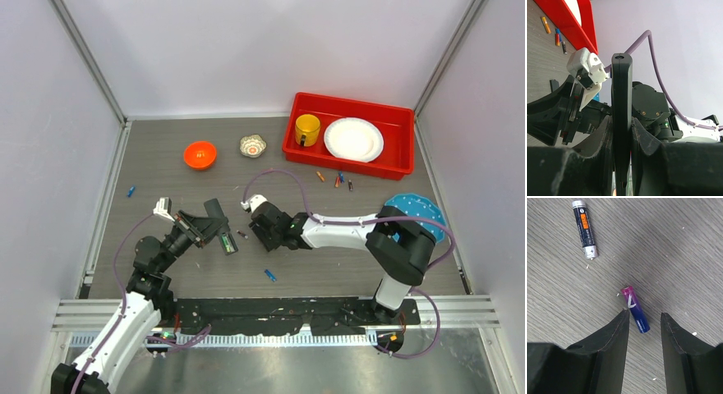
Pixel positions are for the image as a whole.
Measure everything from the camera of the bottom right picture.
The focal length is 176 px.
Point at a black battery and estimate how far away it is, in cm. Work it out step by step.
Location: (584, 228)
Endpoints: (577, 200), (592, 259)
Span in pixels = √((592 - 577)² + (259 - 200)²) = 61 px
Real span ≈ 4.3 cm
Depth = focal length · real span / span in pixels = 176 · 4.3 / 61 = 12.4 cm
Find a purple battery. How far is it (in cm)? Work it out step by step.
Location: (635, 307)
Endpoints: (626, 288), (645, 332)
Span in pixels = √((645 - 626)² + (332 - 288)²) = 48 px
Real span ≈ 4.3 cm
Depth = focal length · real span / span in pixels = 176 · 4.3 / 48 = 15.8 cm
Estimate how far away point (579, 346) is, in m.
0.075
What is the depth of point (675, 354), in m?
0.071
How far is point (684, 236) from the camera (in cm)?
14.3
